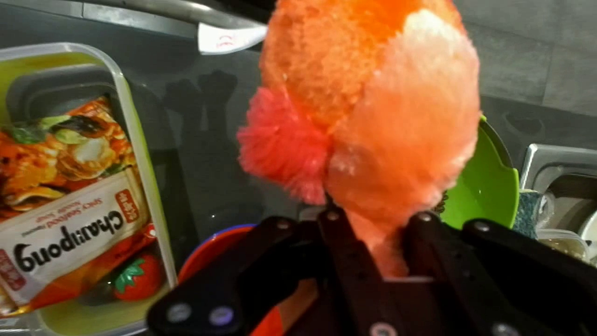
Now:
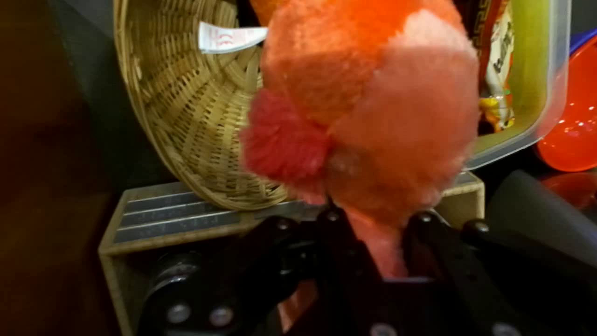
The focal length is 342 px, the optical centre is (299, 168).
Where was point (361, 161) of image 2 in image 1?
moved
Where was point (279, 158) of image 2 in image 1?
moved
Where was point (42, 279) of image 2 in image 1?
out of view
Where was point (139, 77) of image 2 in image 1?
out of view
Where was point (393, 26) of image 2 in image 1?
moved
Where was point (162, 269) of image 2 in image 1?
out of view
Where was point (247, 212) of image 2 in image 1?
out of view
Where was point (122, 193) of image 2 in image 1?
out of view
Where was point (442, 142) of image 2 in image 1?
moved
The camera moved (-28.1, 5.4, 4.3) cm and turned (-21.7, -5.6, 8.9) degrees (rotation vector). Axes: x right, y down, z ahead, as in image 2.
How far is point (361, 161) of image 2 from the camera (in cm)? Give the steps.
In image 1: it moved, so can't triangulate
Estimated depth ≈ 11.8 cm
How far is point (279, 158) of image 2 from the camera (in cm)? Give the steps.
In image 1: it moved, so can't triangulate
Estimated depth ≈ 11.9 cm
